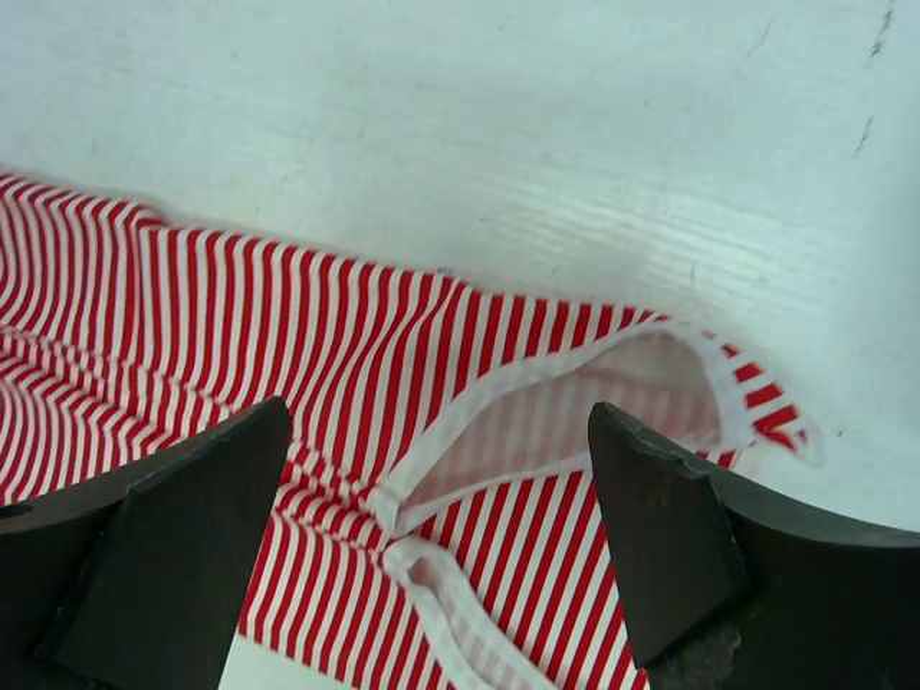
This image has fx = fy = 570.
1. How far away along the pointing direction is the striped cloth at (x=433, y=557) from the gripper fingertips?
1.1 cm
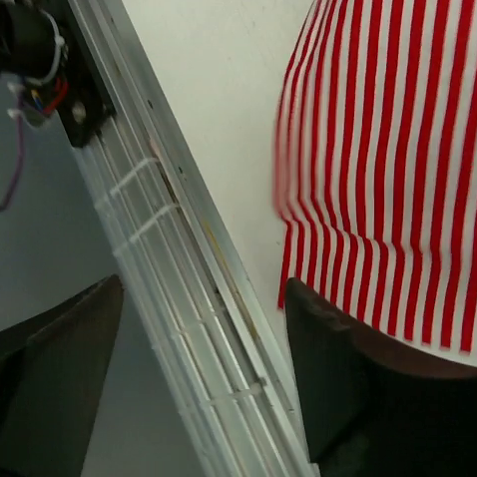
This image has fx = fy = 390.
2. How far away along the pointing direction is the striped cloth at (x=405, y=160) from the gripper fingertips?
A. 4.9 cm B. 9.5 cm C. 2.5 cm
B
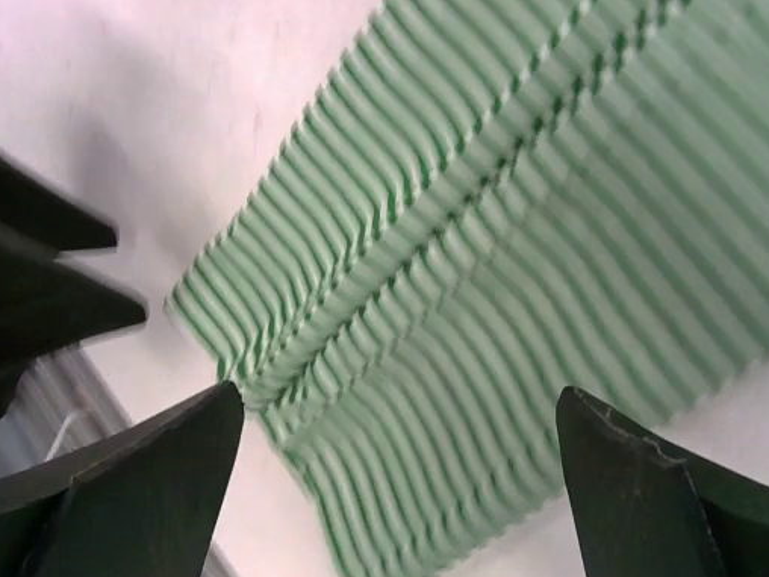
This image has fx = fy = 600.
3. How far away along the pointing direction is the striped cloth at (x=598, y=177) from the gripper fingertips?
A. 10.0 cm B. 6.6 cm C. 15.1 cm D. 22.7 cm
A
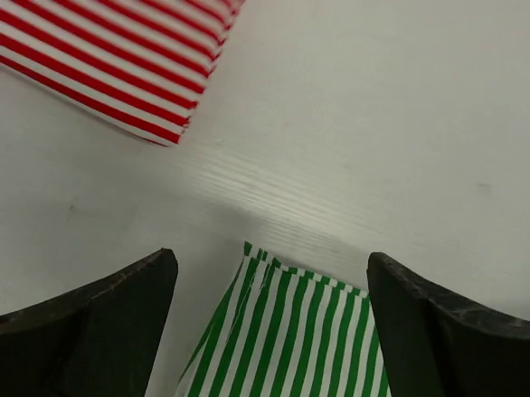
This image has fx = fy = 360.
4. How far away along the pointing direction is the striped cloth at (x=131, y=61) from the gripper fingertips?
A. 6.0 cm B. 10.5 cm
B
